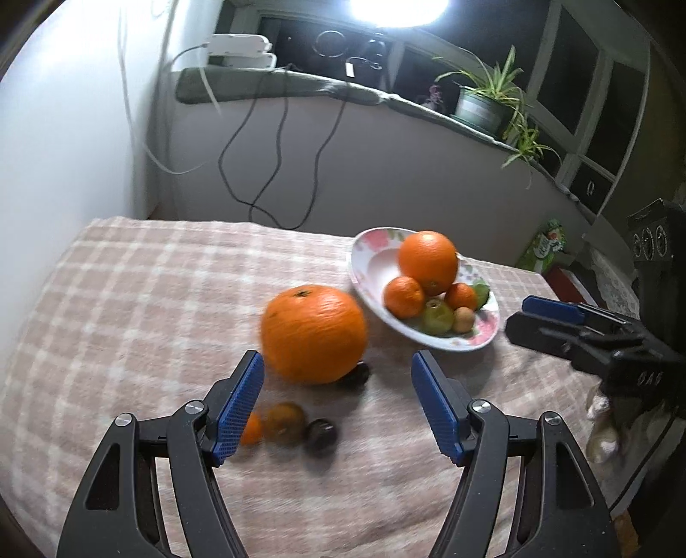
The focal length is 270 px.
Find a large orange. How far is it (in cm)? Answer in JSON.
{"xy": [313, 332], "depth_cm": 15.3}
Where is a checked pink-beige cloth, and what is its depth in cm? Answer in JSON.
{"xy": [146, 312], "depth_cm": 18.4}
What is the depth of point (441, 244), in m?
0.247
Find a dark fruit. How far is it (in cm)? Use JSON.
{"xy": [320, 432], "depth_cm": 14.2}
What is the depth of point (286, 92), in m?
0.399
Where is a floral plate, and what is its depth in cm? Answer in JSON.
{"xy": [372, 258], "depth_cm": 28.6}
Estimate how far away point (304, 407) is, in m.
0.172
